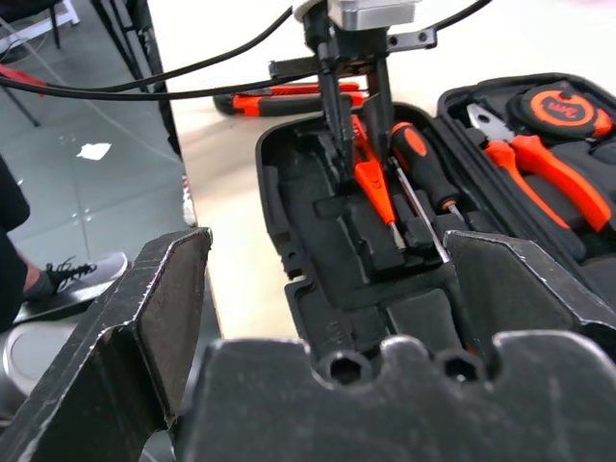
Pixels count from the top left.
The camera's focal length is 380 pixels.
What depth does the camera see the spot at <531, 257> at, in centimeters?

7.2

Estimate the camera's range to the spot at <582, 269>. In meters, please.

0.214

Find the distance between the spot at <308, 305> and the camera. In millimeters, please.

207

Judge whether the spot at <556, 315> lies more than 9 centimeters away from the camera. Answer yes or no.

no

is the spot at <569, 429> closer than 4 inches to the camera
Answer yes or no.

yes

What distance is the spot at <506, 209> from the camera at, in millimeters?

239

